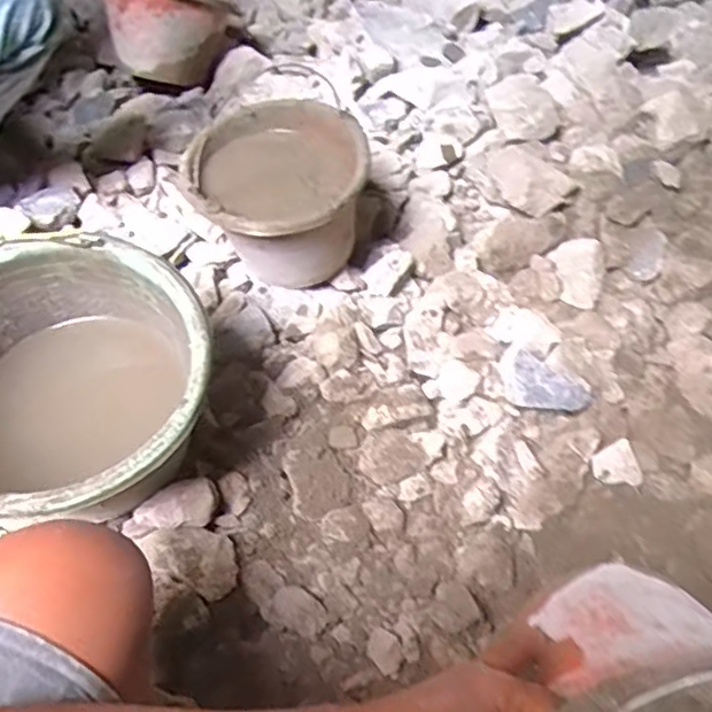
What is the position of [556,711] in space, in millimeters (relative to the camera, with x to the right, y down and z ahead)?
(117, 207, 383)

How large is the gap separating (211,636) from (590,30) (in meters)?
1.37

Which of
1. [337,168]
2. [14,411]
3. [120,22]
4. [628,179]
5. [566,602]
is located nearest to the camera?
[566,602]

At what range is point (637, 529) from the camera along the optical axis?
0.68 m

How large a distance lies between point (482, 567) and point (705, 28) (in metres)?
1.36

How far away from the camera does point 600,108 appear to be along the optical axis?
124.0 cm

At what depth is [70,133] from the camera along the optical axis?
1.27 metres

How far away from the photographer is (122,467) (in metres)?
0.54

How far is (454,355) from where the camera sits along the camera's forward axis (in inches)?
32.97

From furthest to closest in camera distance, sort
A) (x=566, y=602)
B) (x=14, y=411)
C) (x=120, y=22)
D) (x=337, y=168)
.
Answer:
1. (x=120, y=22)
2. (x=337, y=168)
3. (x=14, y=411)
4. (x=566, y=602)

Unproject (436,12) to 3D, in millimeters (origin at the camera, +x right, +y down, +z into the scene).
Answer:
(181, -768, 1469)

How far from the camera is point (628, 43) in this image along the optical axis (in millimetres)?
1434

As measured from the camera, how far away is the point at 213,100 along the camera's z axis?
4.197 ft

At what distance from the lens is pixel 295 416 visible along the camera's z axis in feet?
2.60

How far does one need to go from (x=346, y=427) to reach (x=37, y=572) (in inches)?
17.58

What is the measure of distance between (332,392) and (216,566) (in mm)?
247

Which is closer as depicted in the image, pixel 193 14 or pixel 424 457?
pixel 424 457

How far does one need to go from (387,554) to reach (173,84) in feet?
3.51

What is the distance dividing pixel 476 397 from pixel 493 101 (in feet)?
2.09

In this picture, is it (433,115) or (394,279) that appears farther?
(433,115)

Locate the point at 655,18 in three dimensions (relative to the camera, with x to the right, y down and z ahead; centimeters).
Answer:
(69.9, -78.7, 153.8)

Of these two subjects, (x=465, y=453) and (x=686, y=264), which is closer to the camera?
(x=465, y=453)

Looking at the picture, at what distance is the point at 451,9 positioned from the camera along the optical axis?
5.054 ft
